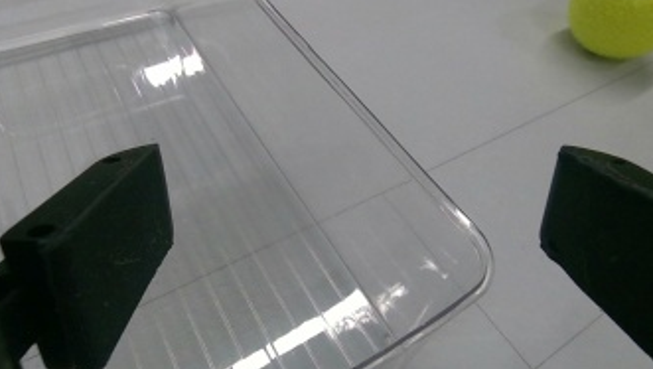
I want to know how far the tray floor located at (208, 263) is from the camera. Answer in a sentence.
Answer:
Looking through the camera, the tray floor located at (208, 263) is about 16.4 centimeters away.
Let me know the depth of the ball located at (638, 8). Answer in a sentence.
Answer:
The camera sees the ball located at (638, 8) at a depth of 23.5 centimeters.
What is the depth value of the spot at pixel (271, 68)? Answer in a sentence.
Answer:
From the lens, the spot at pixel (271, 68) is about 24.3 centimeters away.
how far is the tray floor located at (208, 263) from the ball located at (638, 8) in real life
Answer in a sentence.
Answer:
The distance from the ball located at (638, 8) to the tray floor located at (208, 263) is 26.0 centimeters.
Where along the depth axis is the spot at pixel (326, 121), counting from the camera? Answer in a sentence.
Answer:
The range from the camera to the spot at pixel (326, 121) is 21.9 centimeters.
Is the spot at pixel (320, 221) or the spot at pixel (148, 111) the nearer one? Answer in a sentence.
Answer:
Of the spot at pixel (320, 221) and the spot at pixel (148, 111), the lower depth value goes to the spot at pixel (320, 221).
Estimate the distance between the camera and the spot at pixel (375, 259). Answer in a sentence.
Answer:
The z-distance from the camera to the spot at pixel (375, 259) is 17.2 centimeters.
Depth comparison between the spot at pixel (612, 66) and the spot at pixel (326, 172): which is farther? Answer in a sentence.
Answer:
Looking at the spot at pixel (612, 66) and the spot at pixel (326, 172), the one further back is the spot at pixel (612, 66).
